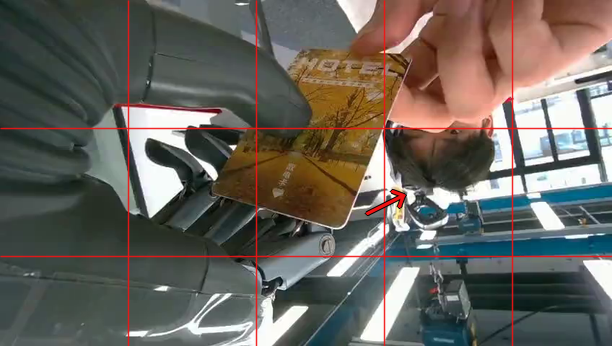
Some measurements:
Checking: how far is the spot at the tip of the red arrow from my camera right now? approximately 1.93 m
